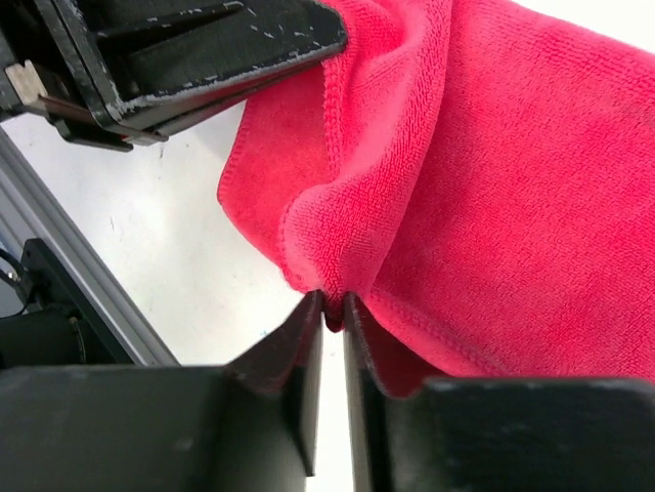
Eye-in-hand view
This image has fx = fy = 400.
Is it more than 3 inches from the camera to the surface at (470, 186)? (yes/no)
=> yes
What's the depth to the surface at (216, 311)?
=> 10.3 inches
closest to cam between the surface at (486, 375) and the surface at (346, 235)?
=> the surface at (346, 235)
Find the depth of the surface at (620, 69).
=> 5.2 inches
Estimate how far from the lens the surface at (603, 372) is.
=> 5.9 inches
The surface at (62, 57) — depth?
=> 4.6 inches
